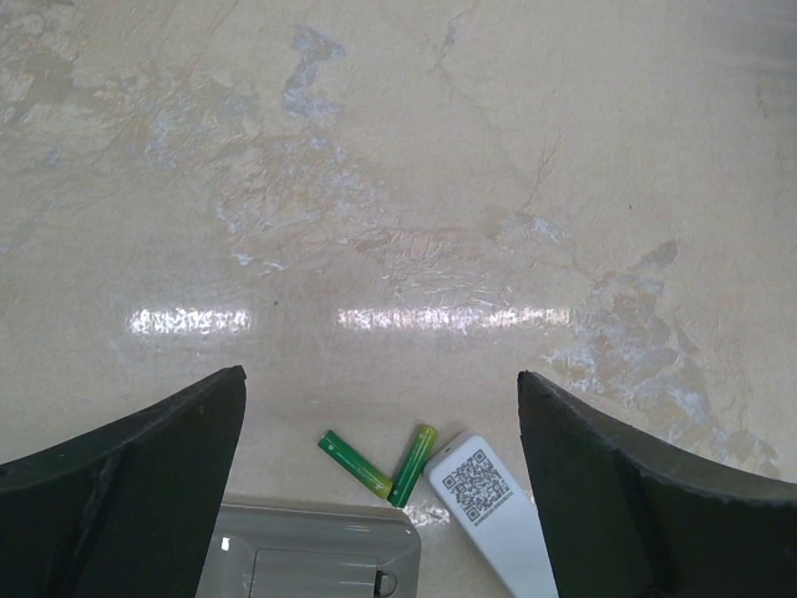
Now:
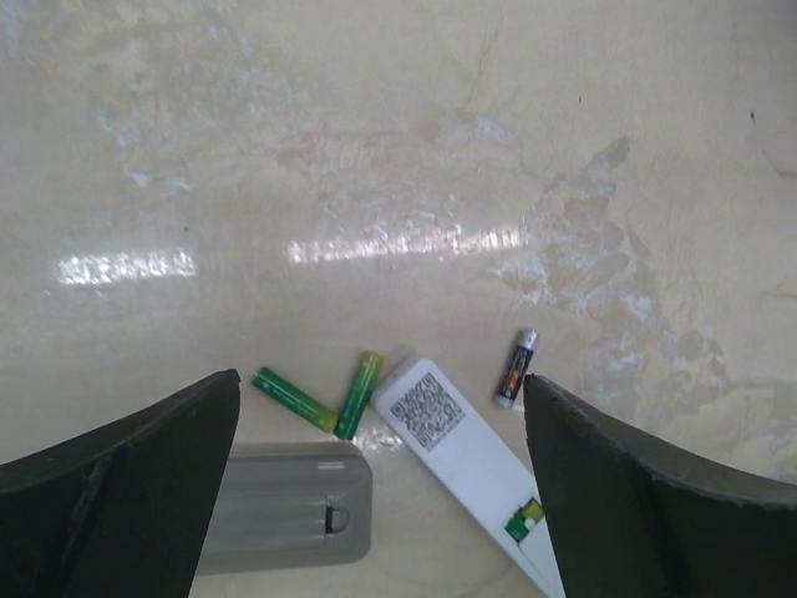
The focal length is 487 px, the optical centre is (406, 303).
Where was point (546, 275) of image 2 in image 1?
[594, 365]
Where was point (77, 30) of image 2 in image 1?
[211, 140]
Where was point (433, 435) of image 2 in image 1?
[481, 510]
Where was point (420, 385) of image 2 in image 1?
[471, 461]
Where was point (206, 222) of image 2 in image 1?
[293, 298]
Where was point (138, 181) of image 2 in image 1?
[241, 260]
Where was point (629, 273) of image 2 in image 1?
[676, 368]
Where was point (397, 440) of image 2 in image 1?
[446, 512]
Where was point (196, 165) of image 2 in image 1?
[289, 249]
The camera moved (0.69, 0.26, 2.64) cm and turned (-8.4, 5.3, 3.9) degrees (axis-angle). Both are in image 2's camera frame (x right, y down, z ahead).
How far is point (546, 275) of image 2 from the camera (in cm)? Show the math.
Match in image 1: (594, 365)
Lens distortion: small
Corrected for the turn = (594, 365) rotated by (8.4, -5.3, -3.9) degrees = (544, 282)
Disparity in y = 282 - 275 = 7 px, too small to triangulate
Depth by eye ≈ 26.6 cm
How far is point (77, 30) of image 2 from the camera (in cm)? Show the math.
Match in image 1: (211, 140)
Lens distortion: small
Corrected for the turn = (211, 140) rotated by (8.4, -5.3, -3.9) degrees = (127, 63)
Disparity in x = 127 - 77 = 50 px
Pixels from centre = 127 - 406 = -279 px
Depth = (focal length · move right - pixels from centre · move ahead) / disparity = (487 · 0.69 - (-279) · 2.64) / 50 = (336.03 - (-736.56)) / 50 = 1072.59 / 50 = 21.5 cm
